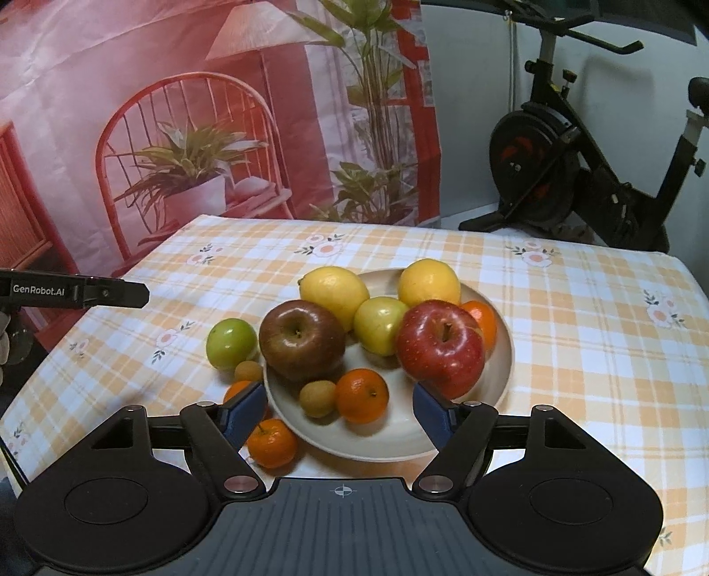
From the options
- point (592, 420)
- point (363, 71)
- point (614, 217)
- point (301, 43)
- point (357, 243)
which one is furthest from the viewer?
point (614, 217)

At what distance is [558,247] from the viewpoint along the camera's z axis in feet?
1.146

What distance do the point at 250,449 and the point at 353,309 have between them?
5.32 inches

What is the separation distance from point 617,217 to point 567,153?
0.272 meters

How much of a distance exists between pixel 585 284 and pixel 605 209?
830 mm

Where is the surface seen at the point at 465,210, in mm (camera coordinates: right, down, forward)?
(595, -471, 1431)

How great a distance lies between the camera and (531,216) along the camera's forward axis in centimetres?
114.1

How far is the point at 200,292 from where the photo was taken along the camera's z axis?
402 millimetres

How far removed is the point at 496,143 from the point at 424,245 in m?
1.099

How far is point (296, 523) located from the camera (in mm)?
47

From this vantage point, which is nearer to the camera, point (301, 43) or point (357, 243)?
point (357, 243)

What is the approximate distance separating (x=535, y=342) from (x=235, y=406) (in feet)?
0.831

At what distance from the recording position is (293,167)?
725 mm

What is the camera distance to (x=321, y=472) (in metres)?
0.204

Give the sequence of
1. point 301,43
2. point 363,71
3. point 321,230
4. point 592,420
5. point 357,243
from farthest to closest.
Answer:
1. point 363,71
2. point 301,43
3. point 321,230
4. point 357,243
5. point 592,420

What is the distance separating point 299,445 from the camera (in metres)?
0.224

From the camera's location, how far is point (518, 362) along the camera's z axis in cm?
24.0

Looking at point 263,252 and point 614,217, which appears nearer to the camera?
point 263,252

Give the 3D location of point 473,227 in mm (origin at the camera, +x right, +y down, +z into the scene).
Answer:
(549, -336, 1247)

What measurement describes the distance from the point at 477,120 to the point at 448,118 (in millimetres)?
170

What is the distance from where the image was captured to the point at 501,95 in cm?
111.8

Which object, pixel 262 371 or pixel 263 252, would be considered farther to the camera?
pixel 263 252

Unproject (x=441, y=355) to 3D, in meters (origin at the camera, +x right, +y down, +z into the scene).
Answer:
(0.062, 0.028, 0.195)
